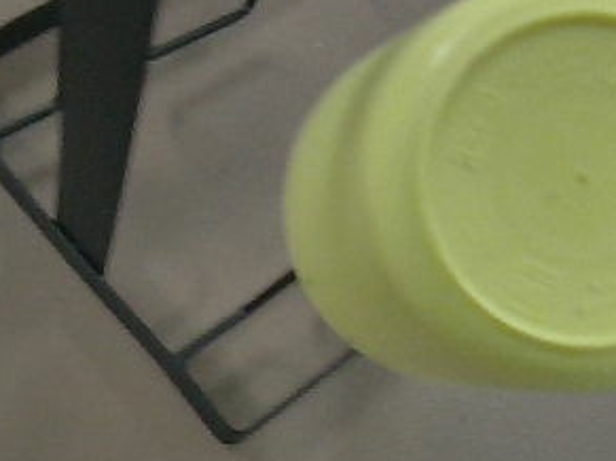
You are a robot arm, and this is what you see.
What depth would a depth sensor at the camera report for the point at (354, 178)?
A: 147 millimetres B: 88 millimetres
A

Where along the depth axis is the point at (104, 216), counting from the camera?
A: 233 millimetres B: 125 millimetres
A

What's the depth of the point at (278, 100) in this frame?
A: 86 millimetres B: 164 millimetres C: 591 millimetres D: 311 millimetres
D

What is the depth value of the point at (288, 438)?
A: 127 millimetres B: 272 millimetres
B

